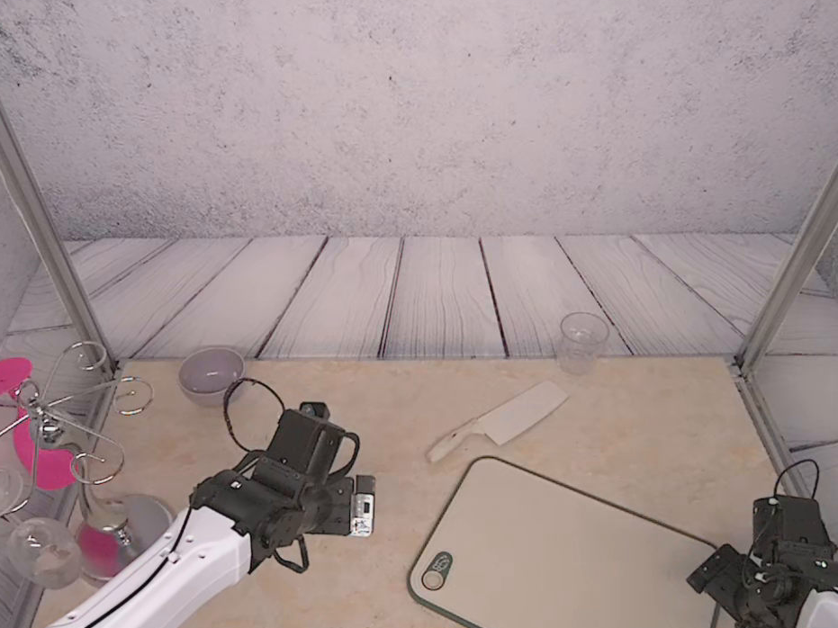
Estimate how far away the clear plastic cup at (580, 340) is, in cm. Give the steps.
Actual size ≈ 11.4 cm
Edges: (568, 371), (591, 309)
Size in pixels = √((591 - 568)² + (371 - 309)²) = 66 px
Focal length ≈ 680 px
Depth = focal length · actual size / size in pixels = 680 · 11.4 / 66 = 117.5 cm
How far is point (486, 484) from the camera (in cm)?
105.6
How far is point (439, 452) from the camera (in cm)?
109.0
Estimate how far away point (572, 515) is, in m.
1.019
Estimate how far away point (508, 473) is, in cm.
107.5
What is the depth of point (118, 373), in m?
1.251
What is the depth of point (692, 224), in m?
1.068
